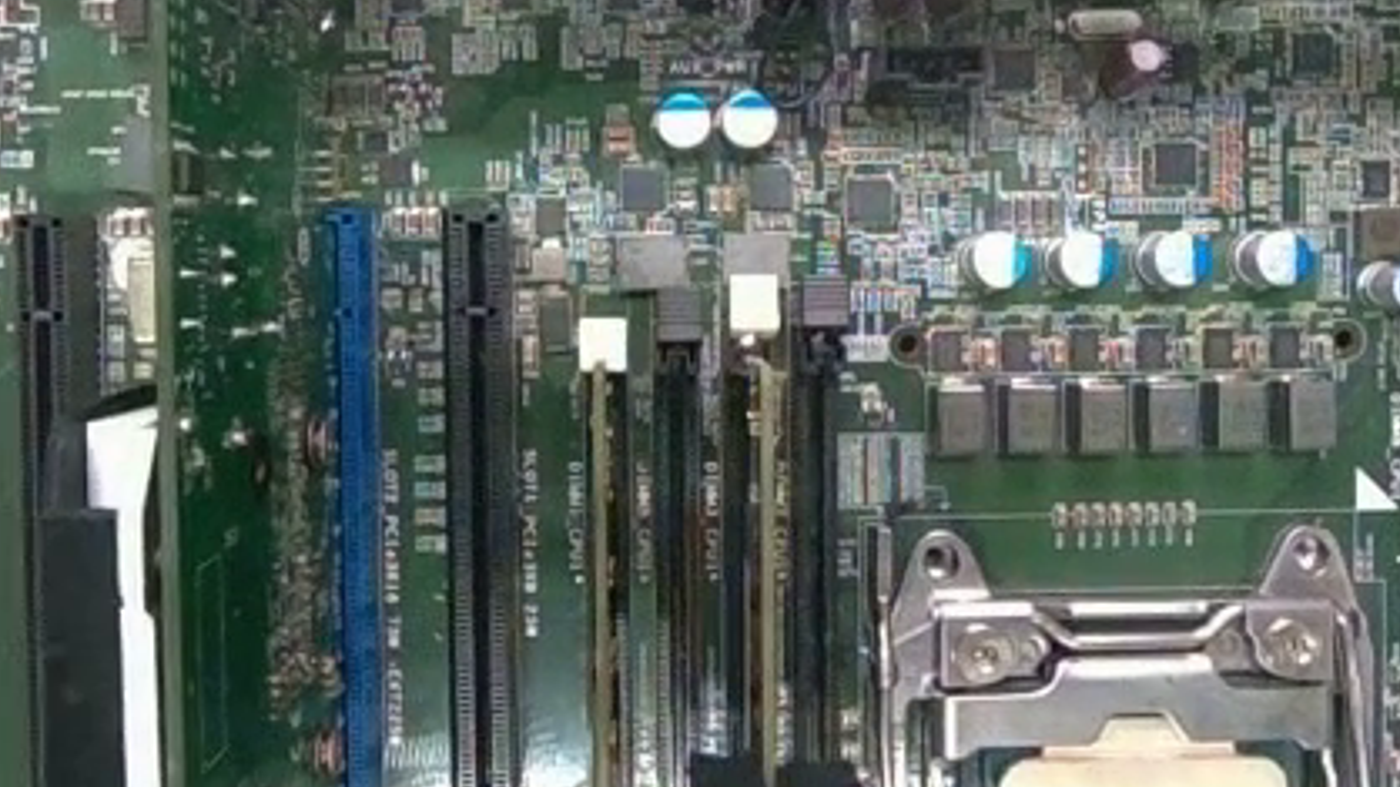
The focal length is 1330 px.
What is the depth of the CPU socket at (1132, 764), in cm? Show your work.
Physical span ≈ 7.2 cm
Edges: (885, 767), (1370, 763)
Span in the image = √((1370 − 885)² + (767 − 763)²) = 485 px
Depth = focal length × physical span ÷ span in the image = 1330 × 7.2 ÷ 485 = 19.7 cm
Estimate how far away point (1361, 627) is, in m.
0.196
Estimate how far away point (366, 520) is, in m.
0.192
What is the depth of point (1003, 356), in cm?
19.8
